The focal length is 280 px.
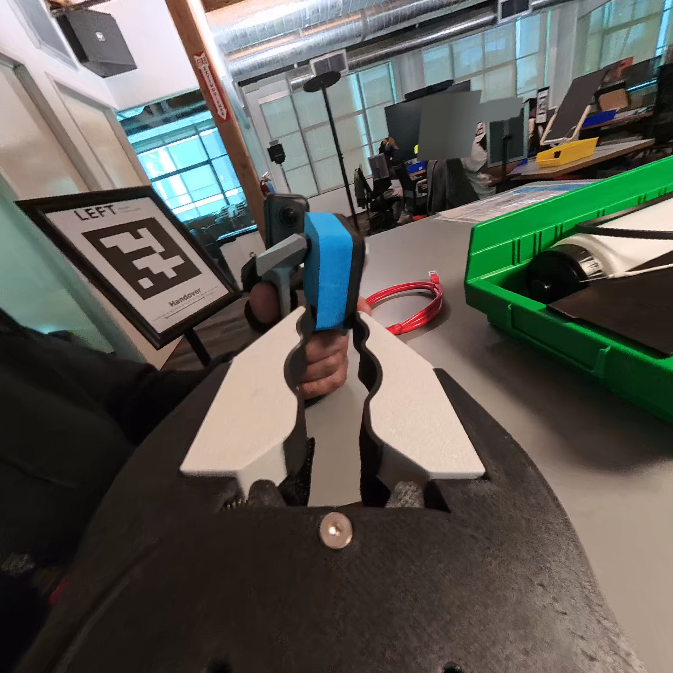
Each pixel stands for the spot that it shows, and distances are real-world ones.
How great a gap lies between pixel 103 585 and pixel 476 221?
2.481ft

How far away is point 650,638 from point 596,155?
2861 mm

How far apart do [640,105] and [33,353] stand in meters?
6.110

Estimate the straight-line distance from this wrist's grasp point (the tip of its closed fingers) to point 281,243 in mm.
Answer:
50

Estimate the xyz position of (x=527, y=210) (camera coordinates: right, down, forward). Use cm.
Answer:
(18.1, -12.0, 26.8)

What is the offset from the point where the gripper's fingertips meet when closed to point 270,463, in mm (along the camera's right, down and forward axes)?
(-13, 45, -86)

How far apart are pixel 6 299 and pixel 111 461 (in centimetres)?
223.8

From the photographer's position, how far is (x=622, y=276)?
0.645 feet

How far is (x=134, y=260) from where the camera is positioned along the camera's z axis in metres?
0.552

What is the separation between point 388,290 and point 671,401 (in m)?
0.314

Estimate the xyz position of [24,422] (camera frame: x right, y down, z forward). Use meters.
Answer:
(-0.261, 0.072, 0.236)

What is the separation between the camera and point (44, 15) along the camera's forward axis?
8.316 feet

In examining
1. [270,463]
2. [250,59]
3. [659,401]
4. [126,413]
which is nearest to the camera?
[270,463]

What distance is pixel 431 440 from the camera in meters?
0.072

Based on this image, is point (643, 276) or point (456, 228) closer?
point (643, 276)

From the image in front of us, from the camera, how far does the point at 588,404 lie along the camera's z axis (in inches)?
7.57

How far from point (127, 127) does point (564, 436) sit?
5700mm

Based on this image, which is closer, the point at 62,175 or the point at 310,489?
the point at 310,489

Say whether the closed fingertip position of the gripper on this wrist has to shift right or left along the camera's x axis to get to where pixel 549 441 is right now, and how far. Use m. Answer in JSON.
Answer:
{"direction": "right", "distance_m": 0.137}

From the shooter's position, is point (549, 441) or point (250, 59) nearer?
point (549, 441)

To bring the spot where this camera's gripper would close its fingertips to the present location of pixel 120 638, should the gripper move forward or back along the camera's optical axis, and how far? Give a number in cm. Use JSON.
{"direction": "back", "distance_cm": 11.4}

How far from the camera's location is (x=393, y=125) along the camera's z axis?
495.8 cm

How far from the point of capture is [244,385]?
0.283 feet

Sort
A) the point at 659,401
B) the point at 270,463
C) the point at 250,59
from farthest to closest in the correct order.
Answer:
the point at 250,59 > the point at 659,401 > the point at 270,463

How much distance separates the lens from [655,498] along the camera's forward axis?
14.0cm

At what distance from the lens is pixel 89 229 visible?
1.687ft

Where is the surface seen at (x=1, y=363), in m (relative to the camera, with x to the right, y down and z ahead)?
(-0.301, 0.024, 0.254)
